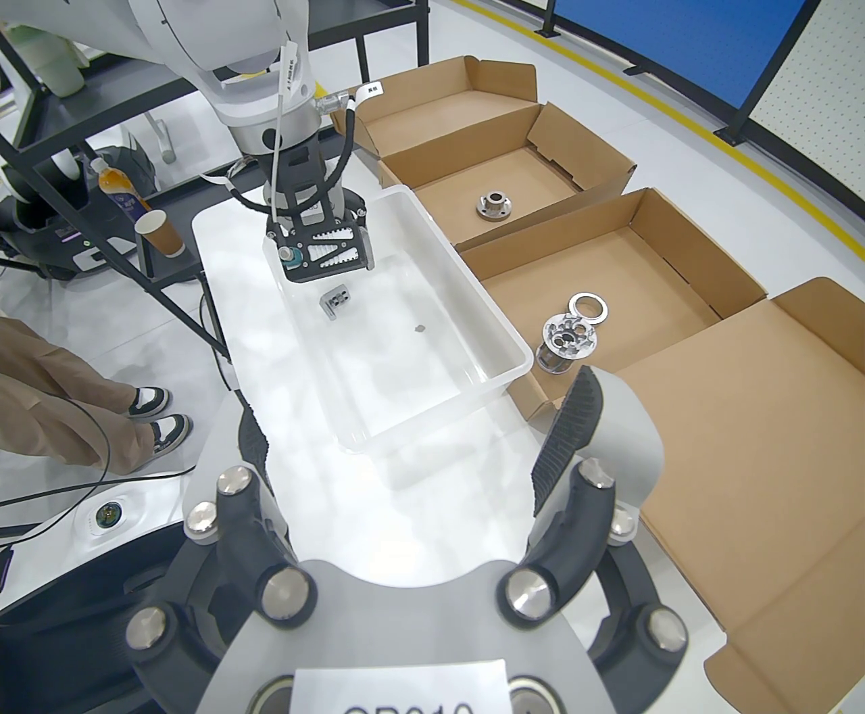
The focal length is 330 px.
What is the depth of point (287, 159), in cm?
25.3
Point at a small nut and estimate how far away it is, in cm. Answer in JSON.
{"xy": [418, 328], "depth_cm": 42.5}
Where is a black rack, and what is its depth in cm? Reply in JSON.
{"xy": [102, 96], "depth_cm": 52.9}
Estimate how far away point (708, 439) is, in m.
0.269
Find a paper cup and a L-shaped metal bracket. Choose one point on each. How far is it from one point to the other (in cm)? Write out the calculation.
Paper cup: pixel (159, 232), depth ≈ 90.2 cm
L-shaped metal bracket: pixel (336, 300), depth ≈ 44.6 cm
Difference across the image ≈ 70.3 cm
Depth difference = 90.2 - 44.6 = 45.6 cm
Total distance = sqrt(difference across the image^2 + depth difference^2) = sqrt(70.3^2 + 45.6^2) = 83.8 cm
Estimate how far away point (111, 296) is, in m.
1.366
